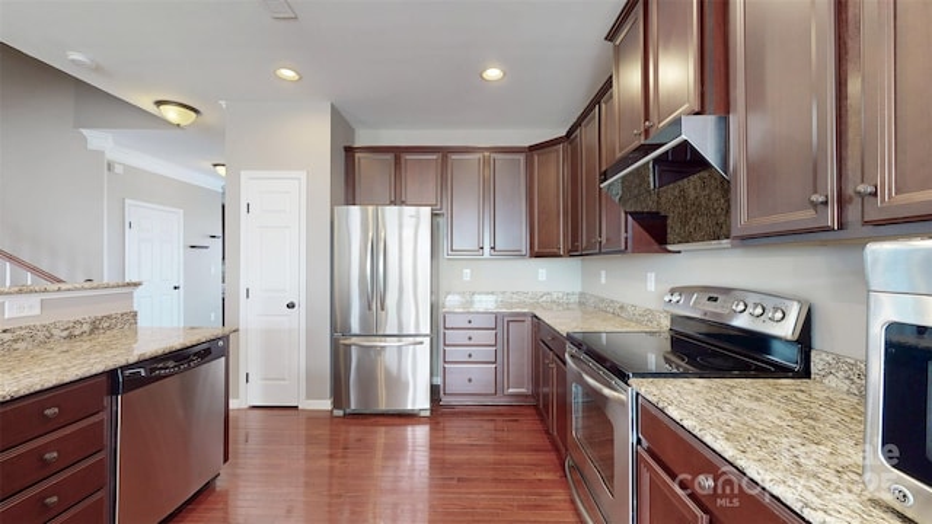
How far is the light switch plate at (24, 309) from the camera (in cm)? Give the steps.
Opposite edges: (3, 309), (41, 305)
Physical span ~ 16.7 cm
Span in the image = sqrt((41 - 3)**2 + (309 - 305)**2) = 38 px
Focal length ~ 410 px
Depth = focal length * physical span / span in the image = 410 * 16.7 / 38 = 180.2 cm
